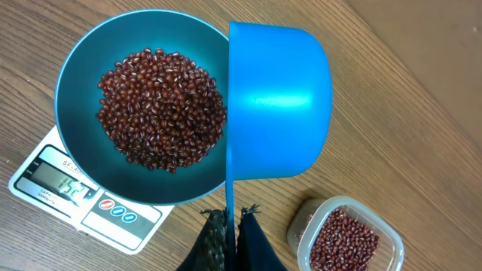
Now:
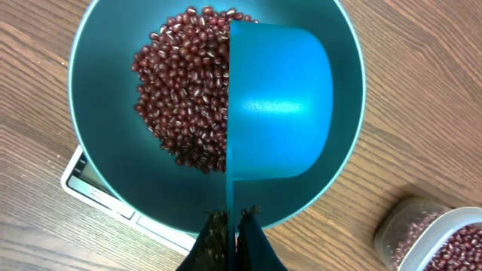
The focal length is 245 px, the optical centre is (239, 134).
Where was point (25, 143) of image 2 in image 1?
out of view
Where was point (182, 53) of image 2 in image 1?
[138, 78]
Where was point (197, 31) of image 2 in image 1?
[151, 64]
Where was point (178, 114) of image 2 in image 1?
[132, 122]
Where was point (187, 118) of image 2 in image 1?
[138, 125]
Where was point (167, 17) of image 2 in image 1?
[129, 53]
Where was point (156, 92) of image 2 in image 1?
[115, 105]
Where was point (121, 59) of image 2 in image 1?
[92, 77]
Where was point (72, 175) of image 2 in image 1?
[23, 176]
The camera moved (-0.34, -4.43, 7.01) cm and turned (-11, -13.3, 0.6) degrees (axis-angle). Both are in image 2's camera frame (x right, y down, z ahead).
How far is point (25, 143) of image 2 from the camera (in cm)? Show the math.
In image 1: out of view, so can't triangulate
Depth ≈ 22.7 cm
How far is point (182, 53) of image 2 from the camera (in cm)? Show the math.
In image 1: (138, 78)
Lens distortion: small
With the camera's turn undone = (138, 78) rotated by (11, 13.3, -0.6) degrees = (195, 32)
Disparity in y = 32 − 53 = -21 px
Pixels from centre = 32 − 134 = -102 px
Depth = (focal length × move down − pixels from centre × move ahead) / disparity = (245 × (-4.43) − (-102) × 7.01) / (-21) = (-1085.35 − (-715.02)) / (-21) = -370.33 / (-21) = 17.6 cm
